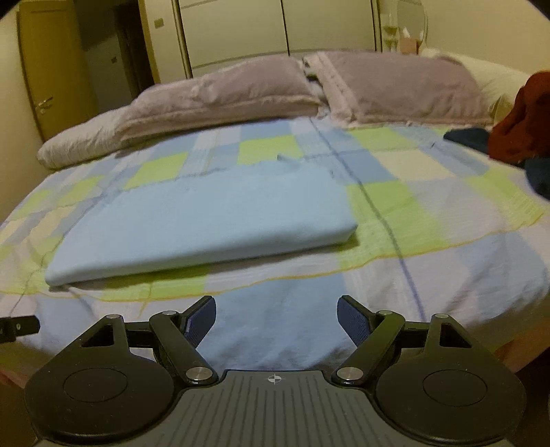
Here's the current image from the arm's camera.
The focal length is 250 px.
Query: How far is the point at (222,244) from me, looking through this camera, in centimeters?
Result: Around 30.3 centimeters
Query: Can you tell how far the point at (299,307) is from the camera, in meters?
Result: Around 0.232 meters
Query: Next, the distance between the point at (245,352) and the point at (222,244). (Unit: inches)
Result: Around 5.4 inches
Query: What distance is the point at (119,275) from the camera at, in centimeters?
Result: Around 30.7 centimeters
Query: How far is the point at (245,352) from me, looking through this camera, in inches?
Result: Around 8.2 inches
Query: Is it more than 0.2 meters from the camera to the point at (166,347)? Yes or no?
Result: No
